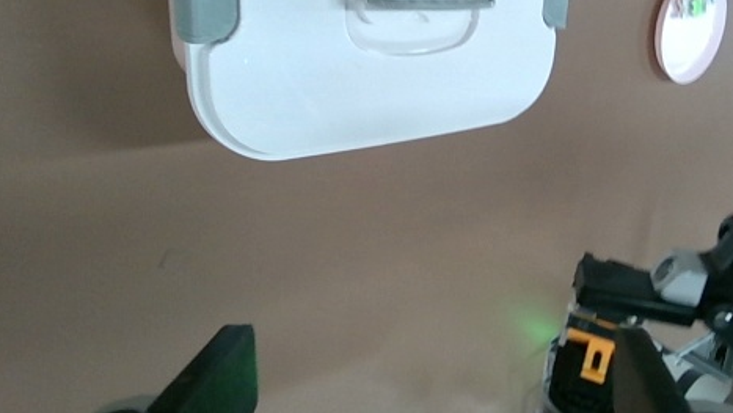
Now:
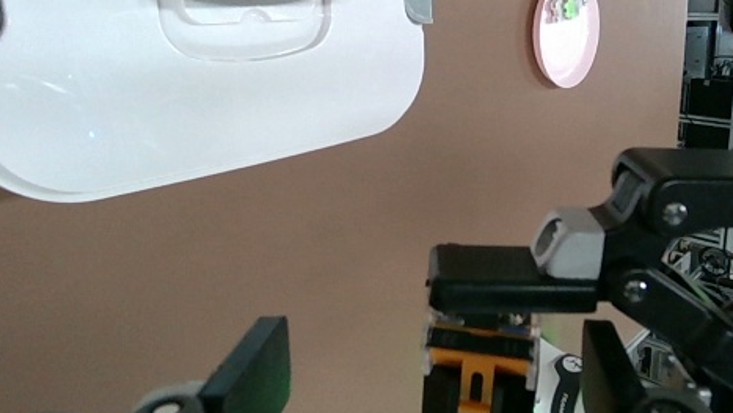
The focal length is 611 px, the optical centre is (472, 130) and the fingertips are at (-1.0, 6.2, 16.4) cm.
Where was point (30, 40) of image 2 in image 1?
[254, 34]
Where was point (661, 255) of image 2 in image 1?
out of view
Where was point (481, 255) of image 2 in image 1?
[614, 272]
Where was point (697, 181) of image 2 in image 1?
out of view
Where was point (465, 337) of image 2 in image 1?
[594, 325]
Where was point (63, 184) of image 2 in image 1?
[263, 146]
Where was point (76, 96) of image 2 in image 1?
[280, 78]
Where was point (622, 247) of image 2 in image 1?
[718, 287]
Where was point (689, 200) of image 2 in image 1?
out of view
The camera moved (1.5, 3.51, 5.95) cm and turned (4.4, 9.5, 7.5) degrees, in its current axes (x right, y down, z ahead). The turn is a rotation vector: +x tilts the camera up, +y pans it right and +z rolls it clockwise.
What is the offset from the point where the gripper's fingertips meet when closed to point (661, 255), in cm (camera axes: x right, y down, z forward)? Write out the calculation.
In image 1: out of view, so can't triangulate
Estimated depth ≈ 14.6 cm
Right of the camera = (x - centre x) × depth / focal length = (661 - 472) × 14.6 / 611 = 4.5 cm
Down from the camera = (y - centre y) × depth / focal length = (255 - 130) × 14.6 / 611 = 3.0 cm
From the fingertips = (right, down, depth) - fingertips = (4.5, 3.0, 14.6) - (-1.0, 6.2, 16.4) = (5.5, -3.2, -1.8) cm
Would the fingertips close on that exact spot? no
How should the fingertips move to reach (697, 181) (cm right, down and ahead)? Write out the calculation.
In image 1: out of view, so can't triangulate
Estimated depth ≈ 14.5 cm
Right of the camera = (x - centre x) × depth / focal length = (697 - 472) × 14.5 / 611 = 5.3 cm
Down from the camera = (y - centre y) × depth / focal length = (181 - 130) × 14.5 / 611 = 1.2 cm
From the fingertips = (right, down, depth) - fingertips = (5.3, 1.2, 14.5) - (-1.0, 6.2, 16.4) = (6.3, -5.0, -1.9) cm
Would the fingertips close on that exact spot? no
